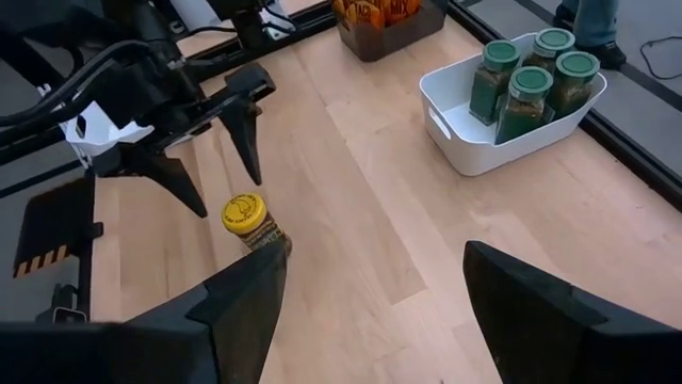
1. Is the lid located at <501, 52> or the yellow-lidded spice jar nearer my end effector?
The yellow-lidded spice jar.
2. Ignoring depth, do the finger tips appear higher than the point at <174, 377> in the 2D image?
Yes.
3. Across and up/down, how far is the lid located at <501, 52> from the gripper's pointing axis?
Right by 7.4 inches, up by 2.7 inches.
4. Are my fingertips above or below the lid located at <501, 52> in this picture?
Below.
